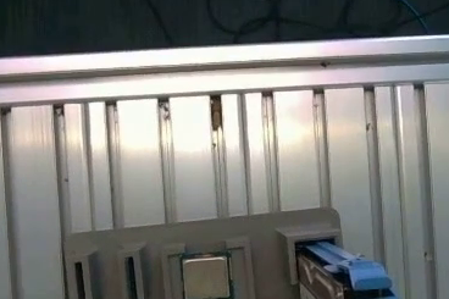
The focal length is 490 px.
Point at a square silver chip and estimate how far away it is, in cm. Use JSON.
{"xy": [205, 273], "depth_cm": 35.0}
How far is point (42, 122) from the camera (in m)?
0.366
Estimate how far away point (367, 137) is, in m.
0.383
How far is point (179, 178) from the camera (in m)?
0.370
